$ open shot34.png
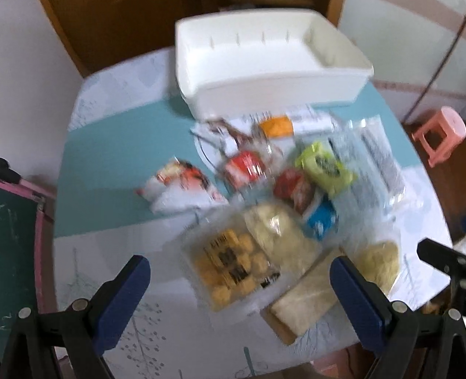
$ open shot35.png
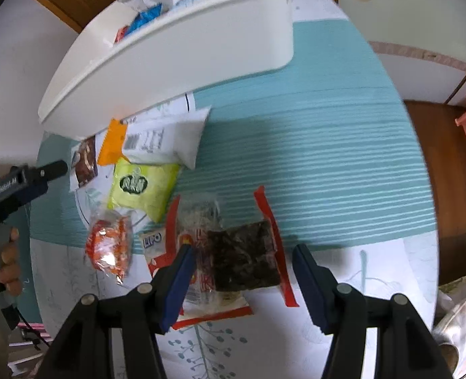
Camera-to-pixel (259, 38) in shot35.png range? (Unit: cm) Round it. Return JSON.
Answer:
{"result_cm": 12}
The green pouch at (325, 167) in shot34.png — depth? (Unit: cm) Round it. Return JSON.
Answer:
{"result_cm": 26}
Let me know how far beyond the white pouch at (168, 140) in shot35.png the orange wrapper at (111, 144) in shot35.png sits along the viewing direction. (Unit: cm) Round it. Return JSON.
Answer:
{"result_cm": 3}
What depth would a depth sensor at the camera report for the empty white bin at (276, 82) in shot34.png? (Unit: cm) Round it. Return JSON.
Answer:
{"result_cm": 29}
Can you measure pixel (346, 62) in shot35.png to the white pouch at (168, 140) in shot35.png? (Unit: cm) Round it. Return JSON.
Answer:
{"result_cm": 17}
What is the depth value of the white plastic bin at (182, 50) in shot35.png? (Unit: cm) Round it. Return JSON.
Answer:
{"result_cm": 12}
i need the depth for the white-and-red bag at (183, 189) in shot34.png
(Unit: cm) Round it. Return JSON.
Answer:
{"result_cm": 25}
